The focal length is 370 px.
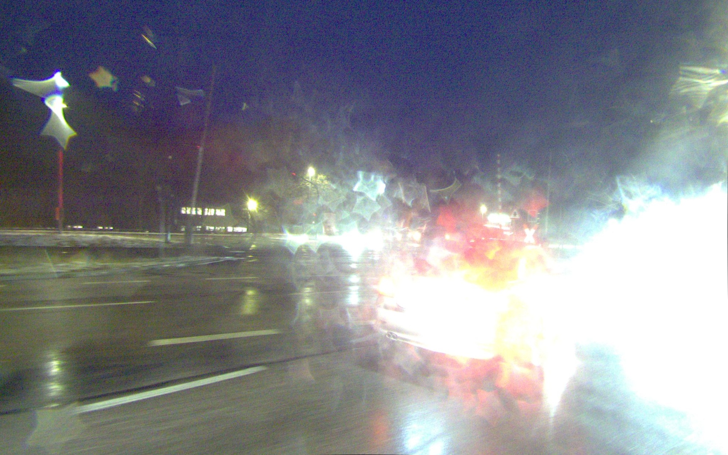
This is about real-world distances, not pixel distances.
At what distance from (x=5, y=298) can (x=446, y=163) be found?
66.4 metres

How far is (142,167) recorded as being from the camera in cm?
4238

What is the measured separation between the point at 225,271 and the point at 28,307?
580 centimetres

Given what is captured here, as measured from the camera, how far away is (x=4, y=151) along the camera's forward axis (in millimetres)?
38052

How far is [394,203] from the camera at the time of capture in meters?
64.0

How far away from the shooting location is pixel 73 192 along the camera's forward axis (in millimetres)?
44866

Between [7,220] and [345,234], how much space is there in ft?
114

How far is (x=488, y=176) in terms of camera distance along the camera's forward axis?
21.0 m

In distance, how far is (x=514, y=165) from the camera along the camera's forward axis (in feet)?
66.8

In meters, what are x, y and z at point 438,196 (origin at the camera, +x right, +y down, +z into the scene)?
(13.32, -5.94, 69.18)

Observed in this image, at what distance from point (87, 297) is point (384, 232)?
1661 inches

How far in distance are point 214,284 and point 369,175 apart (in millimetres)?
48034

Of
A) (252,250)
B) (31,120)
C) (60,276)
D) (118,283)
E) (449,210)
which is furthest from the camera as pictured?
(449,210)

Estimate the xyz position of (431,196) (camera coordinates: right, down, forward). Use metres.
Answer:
(11.81, -5.87, 67.99)

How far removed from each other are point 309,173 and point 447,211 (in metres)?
29.2

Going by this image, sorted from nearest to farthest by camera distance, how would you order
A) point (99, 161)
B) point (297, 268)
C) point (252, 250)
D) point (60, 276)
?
point (60, 276)
point (297, 268)
point (252, 250)
point (99, 161)

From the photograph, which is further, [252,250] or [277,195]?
[277,195]

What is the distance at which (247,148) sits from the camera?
4816cm

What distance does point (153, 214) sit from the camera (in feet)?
148

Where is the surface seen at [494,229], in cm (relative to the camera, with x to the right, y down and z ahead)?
(713, -4, 2085)

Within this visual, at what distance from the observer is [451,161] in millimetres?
68735

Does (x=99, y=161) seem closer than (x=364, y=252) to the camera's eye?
No

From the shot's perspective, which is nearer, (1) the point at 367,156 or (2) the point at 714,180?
(2) the point at 714,180
